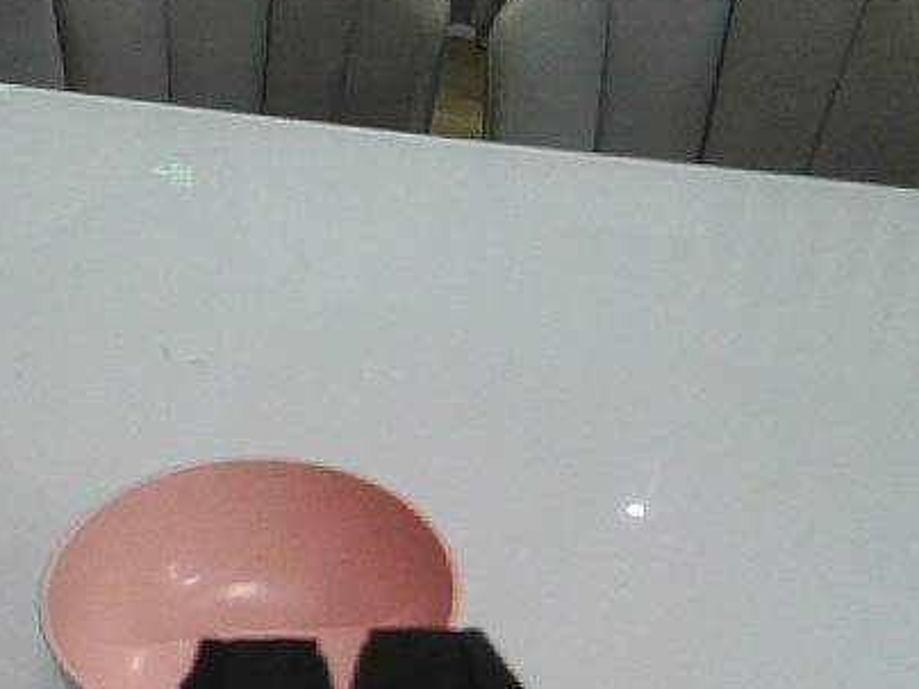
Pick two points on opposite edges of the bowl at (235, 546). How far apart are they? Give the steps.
Actual size ~ 13.2 cm
Opposite edges: (42, 618), (452, 558)
Size in pixels = sqrt((452 - 42)**2 + (618 - 558)**2) = 414 px
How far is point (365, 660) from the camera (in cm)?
10.8
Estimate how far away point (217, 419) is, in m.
0.540
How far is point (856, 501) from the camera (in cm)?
49.3
